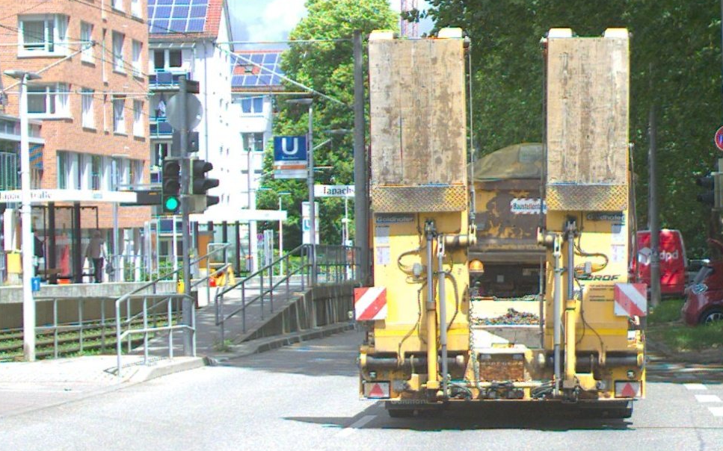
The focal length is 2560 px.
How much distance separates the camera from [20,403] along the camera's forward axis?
26.9 m

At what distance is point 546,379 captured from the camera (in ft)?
73.4

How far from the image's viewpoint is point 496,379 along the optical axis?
22.5 m

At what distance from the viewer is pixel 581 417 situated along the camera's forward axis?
988 inches

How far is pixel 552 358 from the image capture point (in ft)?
72.9

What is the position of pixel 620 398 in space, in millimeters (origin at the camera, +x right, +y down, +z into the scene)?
(2239, 1492, 22125)

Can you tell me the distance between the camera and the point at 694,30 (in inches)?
2130

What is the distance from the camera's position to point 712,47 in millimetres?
49928

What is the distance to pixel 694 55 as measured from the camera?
50.5m

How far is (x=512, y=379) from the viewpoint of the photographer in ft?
73.7
